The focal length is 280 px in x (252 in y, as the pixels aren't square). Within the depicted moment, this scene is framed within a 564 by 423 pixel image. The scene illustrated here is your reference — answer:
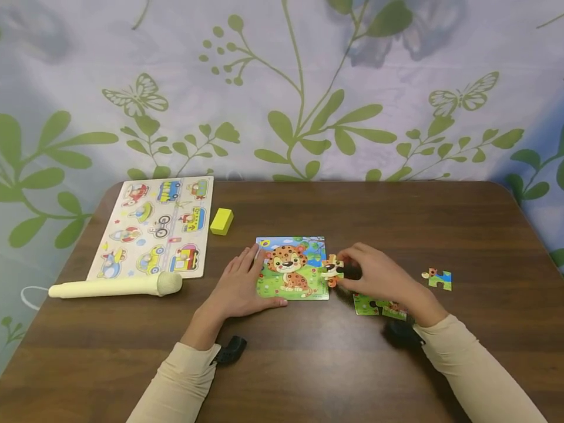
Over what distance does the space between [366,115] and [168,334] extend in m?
0.590

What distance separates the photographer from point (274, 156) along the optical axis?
0.648 meters

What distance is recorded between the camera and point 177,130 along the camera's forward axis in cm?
61.1

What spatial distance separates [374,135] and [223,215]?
0.380 metres

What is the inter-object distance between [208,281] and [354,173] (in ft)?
1.468

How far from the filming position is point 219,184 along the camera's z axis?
2.371 ft

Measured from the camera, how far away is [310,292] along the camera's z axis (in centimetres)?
52.1

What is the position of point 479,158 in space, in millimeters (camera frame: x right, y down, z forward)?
(463, -138, 620)

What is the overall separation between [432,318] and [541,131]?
0.516 meters

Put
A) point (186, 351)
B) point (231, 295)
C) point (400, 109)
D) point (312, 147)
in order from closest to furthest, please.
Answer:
point (186, 351) → point (231, 295) → point (400, 109) → point (312, 147)

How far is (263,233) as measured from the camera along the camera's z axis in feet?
2.047

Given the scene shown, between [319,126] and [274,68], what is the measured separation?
0.147 metres

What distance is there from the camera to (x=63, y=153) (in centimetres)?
60.5

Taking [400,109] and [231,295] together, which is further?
[400,109]

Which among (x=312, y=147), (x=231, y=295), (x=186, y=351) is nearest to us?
(x=186, y=351)

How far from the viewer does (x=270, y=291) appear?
0.527 metres

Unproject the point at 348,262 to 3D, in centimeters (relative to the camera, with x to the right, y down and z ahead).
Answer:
(12.5, 10.6, 50.6)

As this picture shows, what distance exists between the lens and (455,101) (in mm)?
504

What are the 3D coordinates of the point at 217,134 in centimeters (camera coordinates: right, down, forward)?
(-14.2, -19.0, 62.2)

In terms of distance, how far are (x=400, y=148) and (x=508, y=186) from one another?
0.353m

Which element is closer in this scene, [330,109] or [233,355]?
[233,355]

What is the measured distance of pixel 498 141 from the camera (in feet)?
1.903

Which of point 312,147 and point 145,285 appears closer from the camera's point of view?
point 145,285
